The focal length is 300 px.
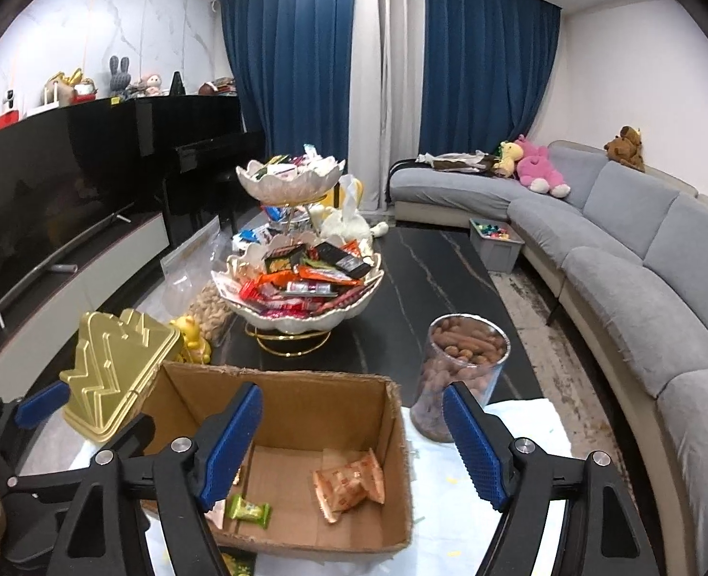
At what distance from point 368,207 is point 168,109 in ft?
5.817

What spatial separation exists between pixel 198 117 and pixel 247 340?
2.057 metres

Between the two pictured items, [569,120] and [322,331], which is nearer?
[322,331]

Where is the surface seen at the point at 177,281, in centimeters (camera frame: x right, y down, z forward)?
(-30.4, -1.5, 44.4)

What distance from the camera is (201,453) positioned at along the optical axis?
6.8 centimetres

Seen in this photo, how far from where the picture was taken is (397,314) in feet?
1.894

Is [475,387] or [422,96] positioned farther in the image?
[422,96]

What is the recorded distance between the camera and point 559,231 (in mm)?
1093

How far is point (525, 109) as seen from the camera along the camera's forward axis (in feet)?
6.272

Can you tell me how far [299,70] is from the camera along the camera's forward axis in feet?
6.333

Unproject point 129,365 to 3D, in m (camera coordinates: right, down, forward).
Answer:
(-0.274, 0.090, 0.275)

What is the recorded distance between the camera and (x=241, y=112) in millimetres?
2237

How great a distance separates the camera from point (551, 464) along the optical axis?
5.9 cm

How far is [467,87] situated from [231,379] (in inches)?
104.79

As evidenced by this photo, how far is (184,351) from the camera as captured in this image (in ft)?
1.222

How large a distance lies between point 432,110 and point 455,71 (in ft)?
1.446

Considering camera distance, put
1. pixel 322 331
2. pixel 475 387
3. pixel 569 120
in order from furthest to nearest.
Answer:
pixel 569 120
pixel 322 331
pixel 475 387

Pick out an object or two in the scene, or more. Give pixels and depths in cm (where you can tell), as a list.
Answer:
- grey sofa (635, 261)
- gold tiered lid (118, 362): 26.0 cm
- two-tier shell bowl stand (295, 316): 42.5 cm
- orange packet (348, 483): 24.9 cm
- open cardboard box (398, 458): 19.4 cm
- small green packet (251, 511): 23.6 cm
